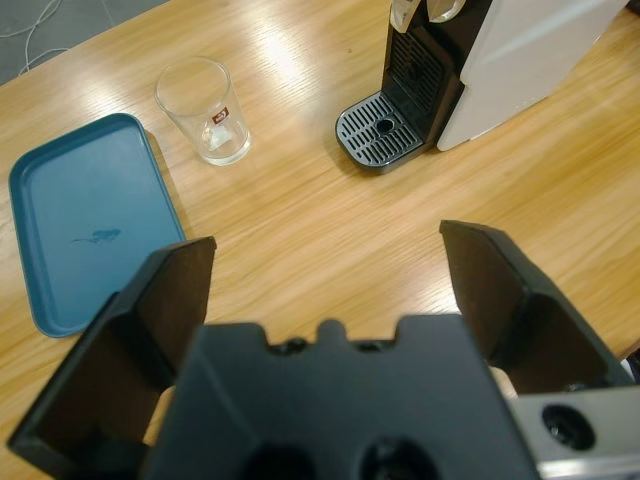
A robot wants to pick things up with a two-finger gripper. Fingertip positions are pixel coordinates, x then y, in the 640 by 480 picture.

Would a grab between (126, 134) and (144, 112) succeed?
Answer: Yes

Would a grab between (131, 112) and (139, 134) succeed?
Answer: No

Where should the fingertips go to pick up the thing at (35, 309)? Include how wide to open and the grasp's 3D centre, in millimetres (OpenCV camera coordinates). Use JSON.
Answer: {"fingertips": [[2, 205], [41, 207]], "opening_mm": 56, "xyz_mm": [-361, -62, 341]}

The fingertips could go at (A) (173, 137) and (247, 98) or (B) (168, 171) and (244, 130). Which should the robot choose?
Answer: A

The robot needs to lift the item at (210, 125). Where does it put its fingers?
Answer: [[162, 124], [241, 86]]

